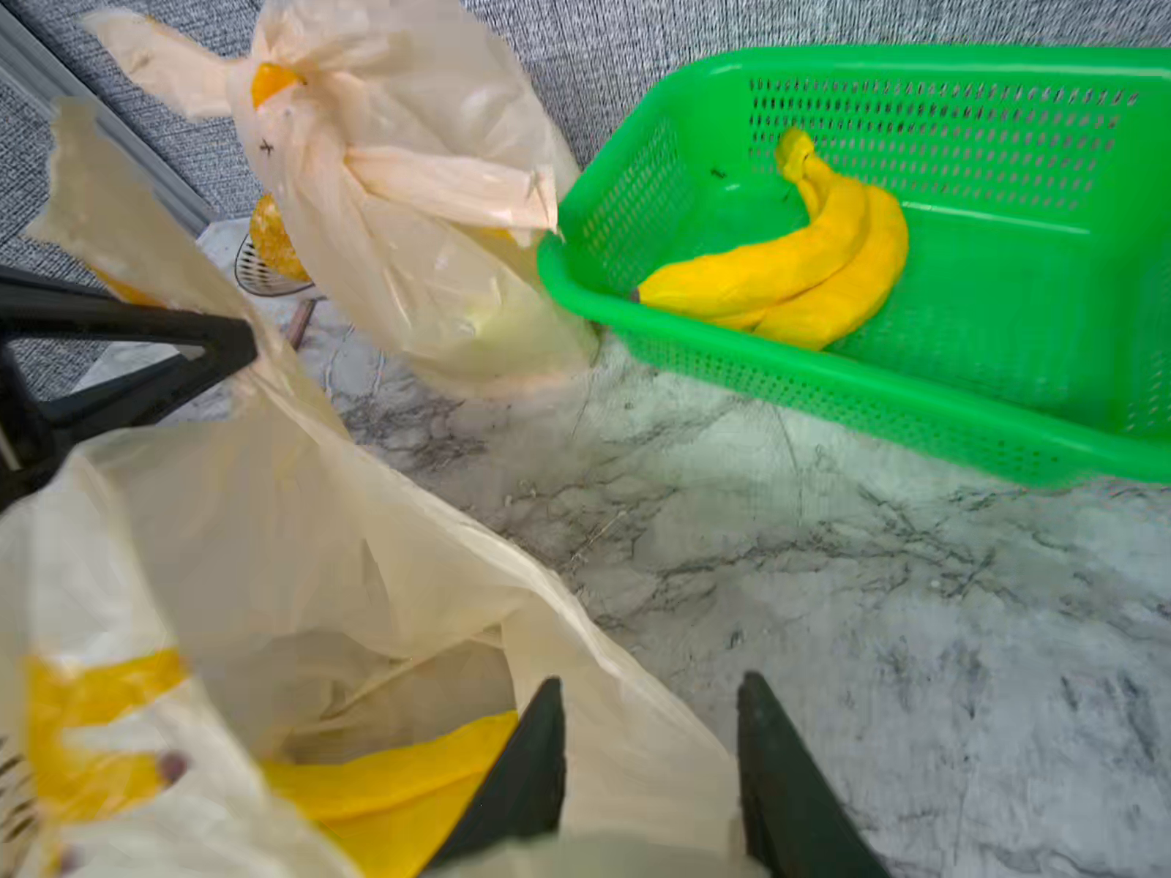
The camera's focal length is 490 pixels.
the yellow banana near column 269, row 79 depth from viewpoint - 0.25 meters
